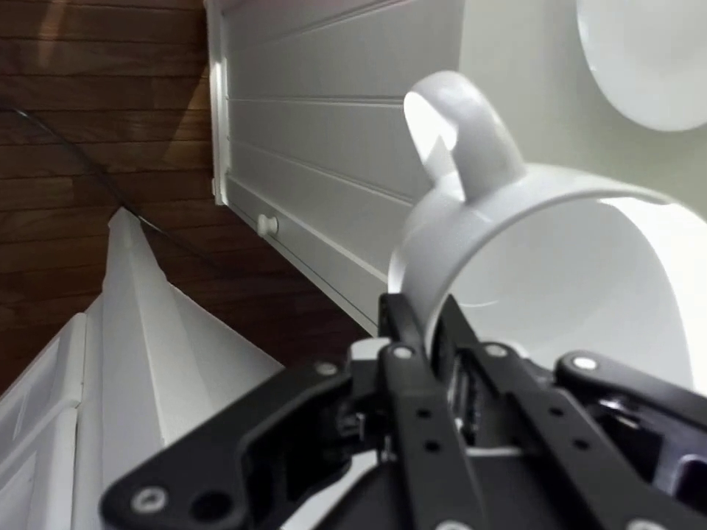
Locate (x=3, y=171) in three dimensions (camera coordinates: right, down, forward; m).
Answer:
(-0.633, -0.168, 0.941)

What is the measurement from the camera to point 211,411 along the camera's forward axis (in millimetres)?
394

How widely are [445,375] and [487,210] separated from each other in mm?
49

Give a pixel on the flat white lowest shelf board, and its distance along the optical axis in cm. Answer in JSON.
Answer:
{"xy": [531, 96], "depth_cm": 31.8}

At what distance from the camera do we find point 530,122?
1.058 feet

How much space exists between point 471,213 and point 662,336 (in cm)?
9.1

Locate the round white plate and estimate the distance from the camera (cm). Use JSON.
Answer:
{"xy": [686, 51], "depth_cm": 35.3}

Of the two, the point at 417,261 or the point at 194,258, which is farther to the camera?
the point at 194,258

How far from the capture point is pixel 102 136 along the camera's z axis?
3.271 ft

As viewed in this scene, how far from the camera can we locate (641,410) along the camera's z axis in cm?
11.0

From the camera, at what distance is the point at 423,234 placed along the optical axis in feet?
0.59

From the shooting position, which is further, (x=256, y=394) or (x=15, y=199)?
(x=15, y=199)

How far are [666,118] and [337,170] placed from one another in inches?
10.35

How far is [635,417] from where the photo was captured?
11.1 cm

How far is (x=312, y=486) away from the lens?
115 mm

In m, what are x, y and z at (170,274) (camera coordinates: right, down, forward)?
(-0.388, 0.020, 1.123)

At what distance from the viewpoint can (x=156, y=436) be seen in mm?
313

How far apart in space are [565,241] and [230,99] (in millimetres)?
818

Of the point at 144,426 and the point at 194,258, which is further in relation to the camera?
the point at 194,258
